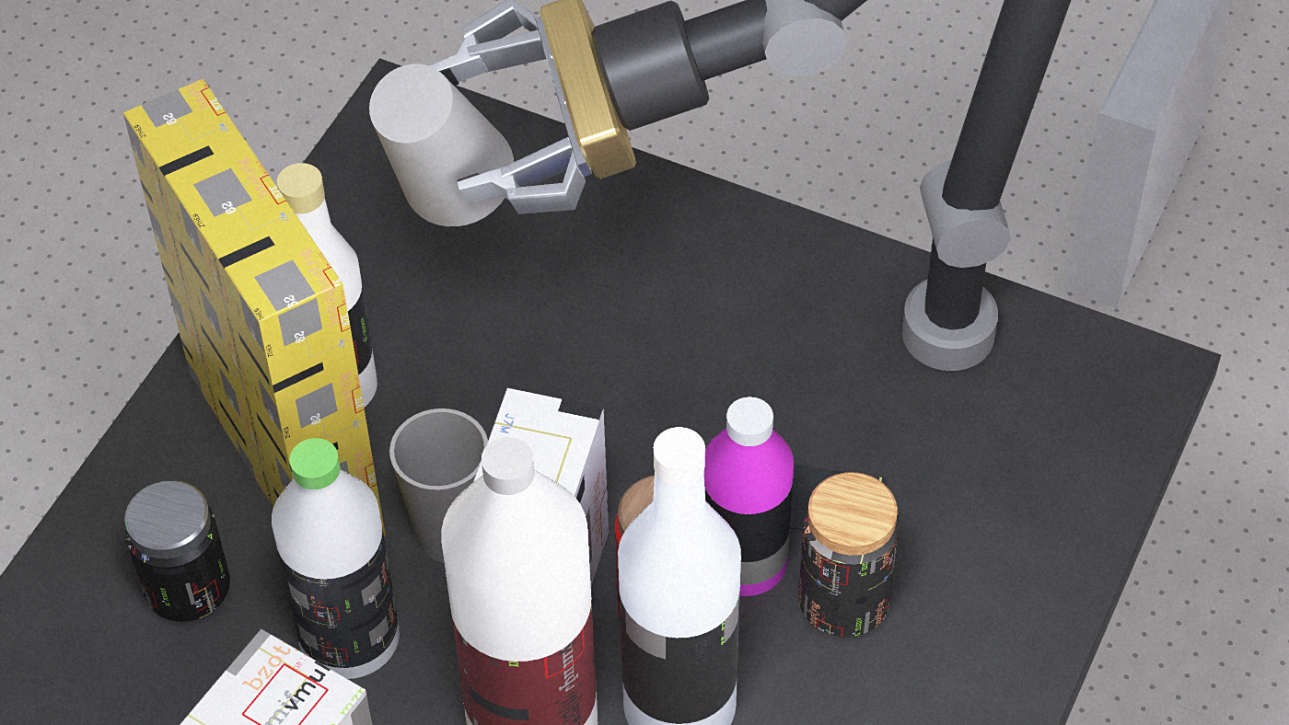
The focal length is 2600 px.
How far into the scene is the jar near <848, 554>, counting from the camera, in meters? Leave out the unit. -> 1.69
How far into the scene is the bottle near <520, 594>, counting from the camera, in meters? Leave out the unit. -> 1.53
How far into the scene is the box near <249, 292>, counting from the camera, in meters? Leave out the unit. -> 1.60
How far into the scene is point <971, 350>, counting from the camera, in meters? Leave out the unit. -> 1.89
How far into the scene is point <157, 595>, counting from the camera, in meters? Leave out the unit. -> 1.76
